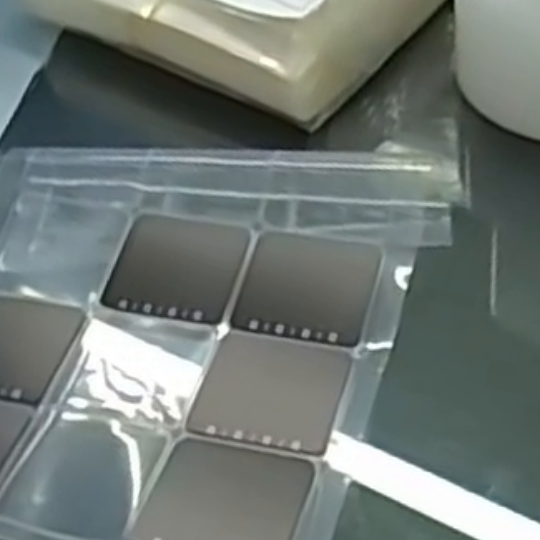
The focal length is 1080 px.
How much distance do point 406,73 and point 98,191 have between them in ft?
0.596

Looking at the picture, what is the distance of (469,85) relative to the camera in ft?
1.775

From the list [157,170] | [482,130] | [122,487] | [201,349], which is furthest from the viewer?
[482,130]

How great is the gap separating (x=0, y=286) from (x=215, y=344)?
0.106 meters

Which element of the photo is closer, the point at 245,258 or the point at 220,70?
the point at 245,258

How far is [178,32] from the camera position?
540mm

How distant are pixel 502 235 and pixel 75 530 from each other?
33.6 cm

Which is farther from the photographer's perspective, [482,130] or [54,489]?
[482,130]

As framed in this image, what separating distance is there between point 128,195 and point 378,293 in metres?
0.130

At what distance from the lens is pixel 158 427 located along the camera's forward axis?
421 millimetres

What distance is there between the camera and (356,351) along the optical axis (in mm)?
433

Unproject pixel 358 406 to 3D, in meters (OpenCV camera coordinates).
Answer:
(0.034, 0.053, 0.422)

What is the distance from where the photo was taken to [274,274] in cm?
46.5

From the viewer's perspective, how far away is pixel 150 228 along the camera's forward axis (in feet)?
1.603

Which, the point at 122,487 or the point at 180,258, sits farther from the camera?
the point at 180,258

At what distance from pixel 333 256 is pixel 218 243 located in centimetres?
5.1

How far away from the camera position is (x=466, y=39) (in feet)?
1.733

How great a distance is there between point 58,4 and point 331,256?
23.4cm

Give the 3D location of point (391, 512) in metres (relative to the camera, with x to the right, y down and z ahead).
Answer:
(0.043, 0.087, 0.386)

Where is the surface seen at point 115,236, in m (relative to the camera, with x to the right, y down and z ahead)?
(-0.070, -0.015, 0.499)

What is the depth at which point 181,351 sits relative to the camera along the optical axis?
1.468 feet

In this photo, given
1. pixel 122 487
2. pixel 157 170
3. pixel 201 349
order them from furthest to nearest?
1. pixel 157 170
2. pixel 201 349
3. pixel 122 487

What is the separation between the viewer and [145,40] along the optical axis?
0.561 m
